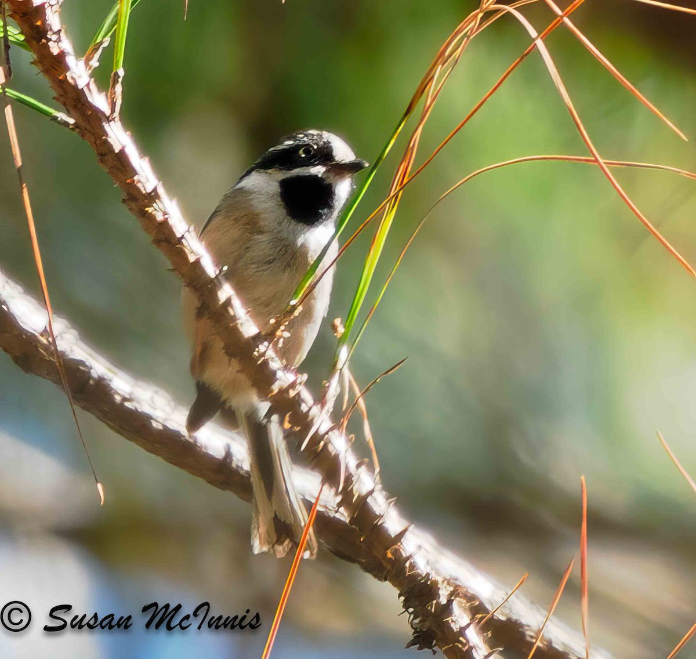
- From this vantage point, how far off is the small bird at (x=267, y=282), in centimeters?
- 23.9 centimeters
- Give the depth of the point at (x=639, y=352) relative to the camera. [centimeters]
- 27.0 centimeters
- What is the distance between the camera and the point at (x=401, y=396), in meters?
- 0.263 meters
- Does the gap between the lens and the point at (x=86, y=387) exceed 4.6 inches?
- yes
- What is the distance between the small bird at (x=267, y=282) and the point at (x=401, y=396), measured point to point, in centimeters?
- 4.8 centimeters
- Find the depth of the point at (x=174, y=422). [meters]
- 0.232 meters
